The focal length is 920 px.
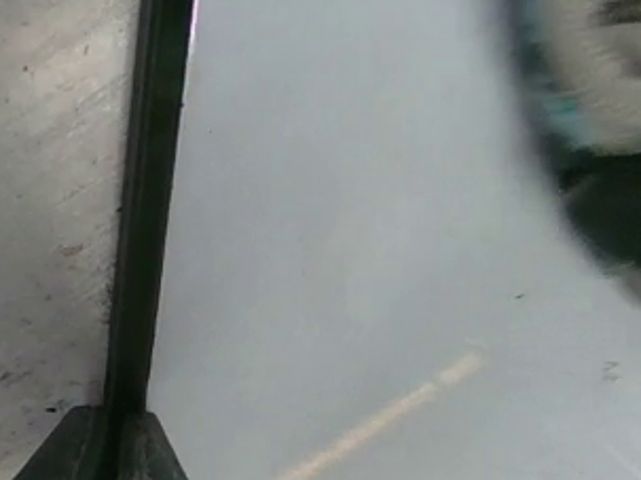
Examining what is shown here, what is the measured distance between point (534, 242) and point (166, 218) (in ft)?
0.221

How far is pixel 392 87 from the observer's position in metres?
0.140

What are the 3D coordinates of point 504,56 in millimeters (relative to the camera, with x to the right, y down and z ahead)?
(26, -27, 145)

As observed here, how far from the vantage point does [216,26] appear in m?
0.124

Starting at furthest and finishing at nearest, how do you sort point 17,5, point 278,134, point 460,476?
point 460,476 > point 278,134 > point 17,5

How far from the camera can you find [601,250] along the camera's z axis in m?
0.139

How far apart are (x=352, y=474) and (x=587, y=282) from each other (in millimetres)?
56

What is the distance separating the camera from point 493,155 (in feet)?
0.504

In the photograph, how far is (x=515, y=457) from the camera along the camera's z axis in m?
0.195

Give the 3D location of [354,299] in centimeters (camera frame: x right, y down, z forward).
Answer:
(0.5, 1.0, 15.6)

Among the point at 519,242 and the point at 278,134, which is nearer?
the point at 278,134

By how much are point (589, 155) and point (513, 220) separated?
0.068 ft

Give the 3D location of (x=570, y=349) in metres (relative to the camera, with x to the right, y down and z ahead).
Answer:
(0.046, 0.021, 0.184)

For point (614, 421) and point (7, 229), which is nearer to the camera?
point (7, 229)

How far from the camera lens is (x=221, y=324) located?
0.147m

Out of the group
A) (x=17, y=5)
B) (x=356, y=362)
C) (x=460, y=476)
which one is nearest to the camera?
(x=17, y=5)

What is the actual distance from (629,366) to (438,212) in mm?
64

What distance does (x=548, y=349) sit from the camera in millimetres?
182

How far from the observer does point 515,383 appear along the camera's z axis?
18.3 cm

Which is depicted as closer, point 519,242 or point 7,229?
point 7,229

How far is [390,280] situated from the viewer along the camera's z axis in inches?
6.20

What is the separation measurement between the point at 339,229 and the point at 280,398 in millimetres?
33
